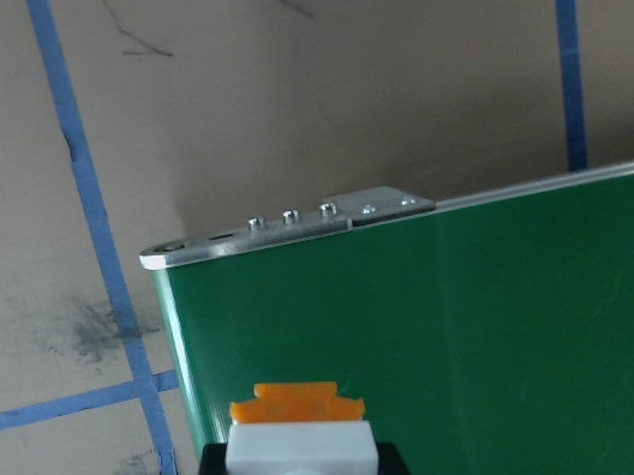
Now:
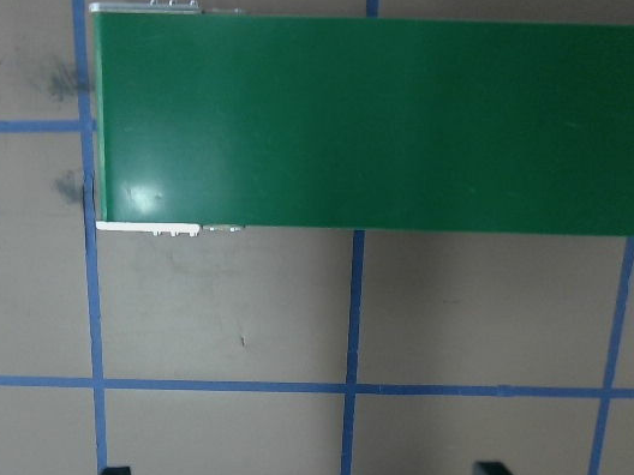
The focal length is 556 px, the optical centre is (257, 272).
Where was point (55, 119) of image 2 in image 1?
[95, 388]
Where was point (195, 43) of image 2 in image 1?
[346, 280]
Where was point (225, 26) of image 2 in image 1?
[395, 240]
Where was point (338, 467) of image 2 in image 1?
out of view
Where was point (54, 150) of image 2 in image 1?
[103, 433]
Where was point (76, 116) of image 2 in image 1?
[127, 377]
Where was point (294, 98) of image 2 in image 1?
[531, 328]
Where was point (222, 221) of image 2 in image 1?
out of view
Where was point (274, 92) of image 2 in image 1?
[495, 326]
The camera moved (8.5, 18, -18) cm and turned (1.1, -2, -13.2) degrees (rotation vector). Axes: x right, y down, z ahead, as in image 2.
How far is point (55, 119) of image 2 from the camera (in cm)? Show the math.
Same point in image 1: (95, 388)
Lens distortion: small
With the camera's turn undone = (95, 388) rotated by (-1.1, 2, 13.2) degrees = (92, 360)
Parallax in y = 360 - 119 = 241 px
Pixels from centre = 360 - 272 = 88 px
Depth = (focal length · move down - pixels from centre · move ahead) / parallax = (556 · 18 - 88 · (-18)) / 241 = (10008 - (-1584)) / 241 = 11592 / 241 = 48.1 cm
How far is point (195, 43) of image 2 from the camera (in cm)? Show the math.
Same point in image 1: (346, 280)
Lens distortion: small
With the camera's turn undone = (346, 280) rotated by (-1.1, 2, 13.2) degrees = (360, 313)
Parallax in y = 313 - 43 = 270 px
Pixels from centre = 313 - 272 = 41 px
Depth = (focal length · move down - pixels from centre · move ahead) / parallax = (556 · 18 - 41 · (-18)) / 270 = (10008 - (-738)) / 270 = 10746 / 270 = 39.8 cm
